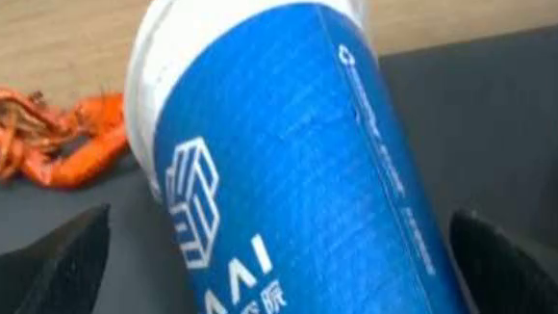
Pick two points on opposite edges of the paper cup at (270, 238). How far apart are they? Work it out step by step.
Physical size ≈ 6.5 cm
Endpoints: (187, 267), (422, 186)
Apparent size = √((422 - 187)² + (267 - 186)²) = 249 px
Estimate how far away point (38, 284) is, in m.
0.097
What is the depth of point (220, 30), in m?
0.130
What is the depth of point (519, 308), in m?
0.102
